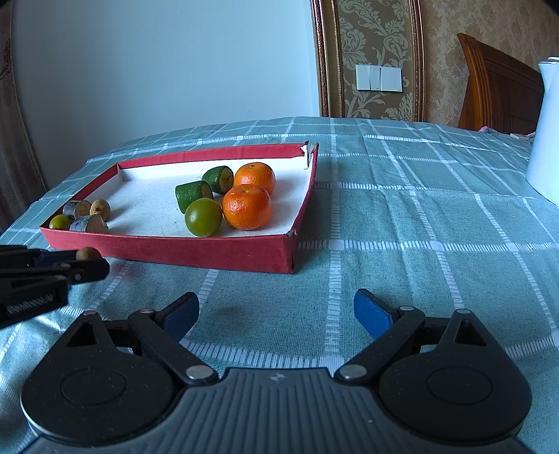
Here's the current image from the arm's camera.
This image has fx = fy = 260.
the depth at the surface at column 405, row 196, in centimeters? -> roughly 25.9 cm
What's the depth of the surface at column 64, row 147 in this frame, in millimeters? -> roughly 792 mm
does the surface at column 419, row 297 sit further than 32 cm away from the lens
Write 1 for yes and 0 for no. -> 0
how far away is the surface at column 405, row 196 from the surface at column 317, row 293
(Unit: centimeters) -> roughly 16.4 cm
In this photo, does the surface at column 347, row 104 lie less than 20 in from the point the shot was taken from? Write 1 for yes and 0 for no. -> 0
